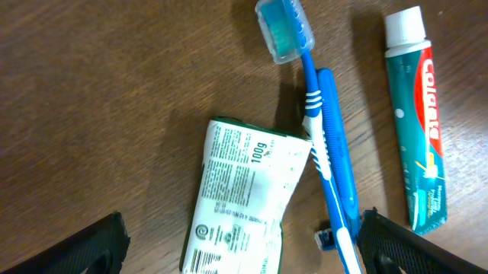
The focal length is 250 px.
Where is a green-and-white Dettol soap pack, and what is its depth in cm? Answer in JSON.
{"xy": [255, 156], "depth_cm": 12.6}
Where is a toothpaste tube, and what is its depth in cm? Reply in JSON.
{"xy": [409, 53], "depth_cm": 13.5}
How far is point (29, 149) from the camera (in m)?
0.14
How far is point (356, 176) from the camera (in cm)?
16.5
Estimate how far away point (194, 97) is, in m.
0.15
